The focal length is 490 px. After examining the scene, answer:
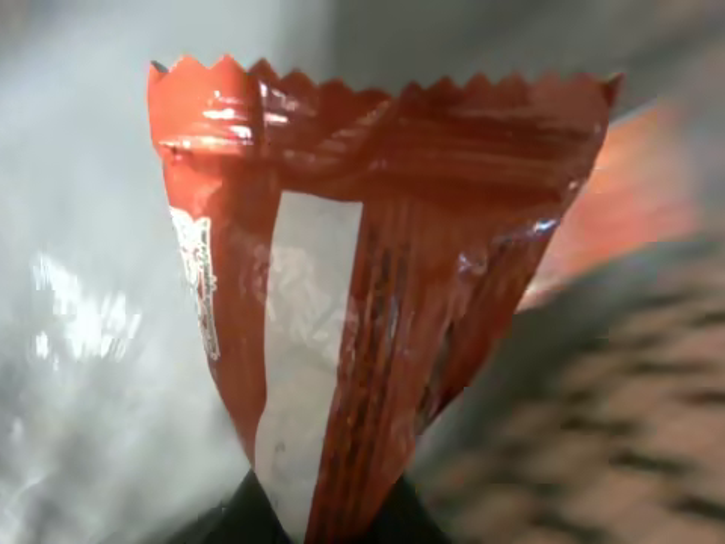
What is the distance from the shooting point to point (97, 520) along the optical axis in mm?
193

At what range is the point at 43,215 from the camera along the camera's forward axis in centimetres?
16.2

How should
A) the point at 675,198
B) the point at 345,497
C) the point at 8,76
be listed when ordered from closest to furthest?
the point at 345,497 < the point at 8,76 < the point at 675,198

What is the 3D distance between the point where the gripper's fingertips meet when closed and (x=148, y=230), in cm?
11.5

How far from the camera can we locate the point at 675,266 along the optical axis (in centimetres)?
22.9

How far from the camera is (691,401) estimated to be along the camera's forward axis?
0.186m

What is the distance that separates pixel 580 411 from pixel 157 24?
0.213 metres

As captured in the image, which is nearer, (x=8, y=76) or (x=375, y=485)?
(x=375, y=485)

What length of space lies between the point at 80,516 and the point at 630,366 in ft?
0.764

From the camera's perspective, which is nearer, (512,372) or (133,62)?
(133,62)

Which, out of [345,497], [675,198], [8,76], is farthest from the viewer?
[675,198]

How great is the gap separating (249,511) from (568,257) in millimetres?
205

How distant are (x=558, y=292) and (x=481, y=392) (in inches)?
2.34

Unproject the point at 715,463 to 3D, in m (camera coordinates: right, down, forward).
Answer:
(0.113, 0.062, 0.166)

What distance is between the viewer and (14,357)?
17.0 centimetres

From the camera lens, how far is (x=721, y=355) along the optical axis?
193 millimetres

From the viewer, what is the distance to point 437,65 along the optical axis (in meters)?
0.188

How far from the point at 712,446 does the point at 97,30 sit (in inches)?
9.67

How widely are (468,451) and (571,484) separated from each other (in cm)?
4.3

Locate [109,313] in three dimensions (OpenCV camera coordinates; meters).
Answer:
(-0.095, 0.016, 0.176)

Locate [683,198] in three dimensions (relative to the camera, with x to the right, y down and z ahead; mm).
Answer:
(140, -32, 225)

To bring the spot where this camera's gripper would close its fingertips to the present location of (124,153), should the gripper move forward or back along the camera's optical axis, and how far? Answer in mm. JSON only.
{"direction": "forward", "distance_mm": 70}

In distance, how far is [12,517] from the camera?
0.602ft

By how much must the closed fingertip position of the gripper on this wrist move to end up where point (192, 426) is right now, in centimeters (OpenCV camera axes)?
(-6.0, 2.9, 10.0)

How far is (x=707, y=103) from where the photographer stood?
0.690 ft

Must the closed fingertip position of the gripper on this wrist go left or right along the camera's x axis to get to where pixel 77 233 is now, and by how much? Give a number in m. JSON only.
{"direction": "left", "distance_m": 0.093}

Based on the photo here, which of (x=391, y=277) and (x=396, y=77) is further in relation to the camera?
(x=396, y=77)
